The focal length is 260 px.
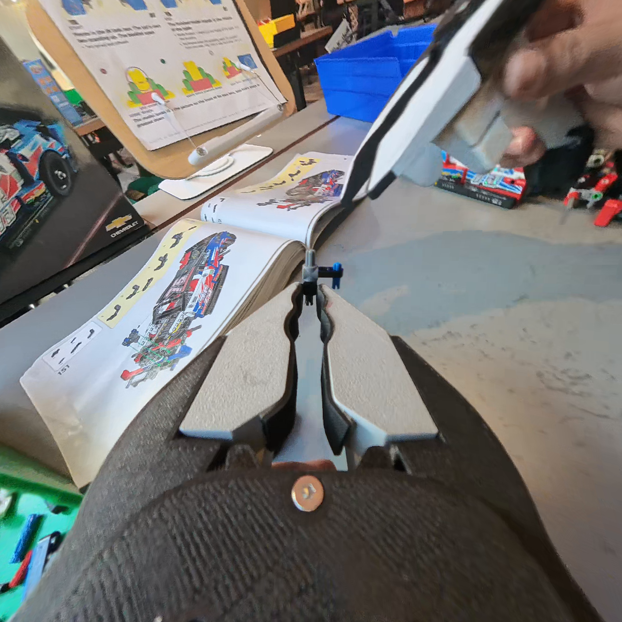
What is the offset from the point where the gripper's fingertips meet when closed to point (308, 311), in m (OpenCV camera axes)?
(-0.002, 0.015, 0.097)

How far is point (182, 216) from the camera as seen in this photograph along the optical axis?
44.4cm

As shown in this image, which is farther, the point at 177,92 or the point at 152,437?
the point at 177,92

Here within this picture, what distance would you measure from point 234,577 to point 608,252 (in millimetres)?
330

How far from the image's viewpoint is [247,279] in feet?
0.802

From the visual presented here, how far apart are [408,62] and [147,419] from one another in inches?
33.50

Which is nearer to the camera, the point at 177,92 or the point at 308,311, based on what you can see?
the point at 308,311

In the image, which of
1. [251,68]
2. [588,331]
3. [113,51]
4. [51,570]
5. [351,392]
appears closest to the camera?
[51,570]

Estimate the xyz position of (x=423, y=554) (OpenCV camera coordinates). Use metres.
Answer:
(0.018, 0.040, 0.043)

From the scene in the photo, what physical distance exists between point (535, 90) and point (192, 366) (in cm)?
19.7

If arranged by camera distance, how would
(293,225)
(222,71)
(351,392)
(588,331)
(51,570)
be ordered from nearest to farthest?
(51,570) < (351,392) < (588,331) < (293,225) < (222,71)

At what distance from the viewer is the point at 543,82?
124 mm

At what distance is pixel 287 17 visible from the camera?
190.0 centimetres

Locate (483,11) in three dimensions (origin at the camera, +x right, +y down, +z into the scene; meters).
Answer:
(0.078, -0.135, 0.117)

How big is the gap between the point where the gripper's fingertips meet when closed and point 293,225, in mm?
164

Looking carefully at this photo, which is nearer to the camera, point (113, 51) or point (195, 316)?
point (195, 316)

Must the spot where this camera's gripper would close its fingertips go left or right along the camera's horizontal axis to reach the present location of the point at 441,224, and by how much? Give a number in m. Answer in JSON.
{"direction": "right", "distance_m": 0.146}

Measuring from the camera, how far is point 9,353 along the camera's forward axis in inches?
11.88

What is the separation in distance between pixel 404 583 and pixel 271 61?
0.691m

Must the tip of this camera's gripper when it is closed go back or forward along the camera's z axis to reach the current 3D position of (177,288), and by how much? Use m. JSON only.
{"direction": "forward", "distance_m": 0.128}

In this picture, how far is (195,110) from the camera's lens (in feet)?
1.344

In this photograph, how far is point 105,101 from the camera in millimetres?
347

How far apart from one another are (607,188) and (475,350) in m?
0.216

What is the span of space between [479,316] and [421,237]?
113 mm

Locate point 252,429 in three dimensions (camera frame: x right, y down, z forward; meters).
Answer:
(-0.015, 0.030, 0.066)

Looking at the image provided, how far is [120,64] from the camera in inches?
14.02

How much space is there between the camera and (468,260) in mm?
247
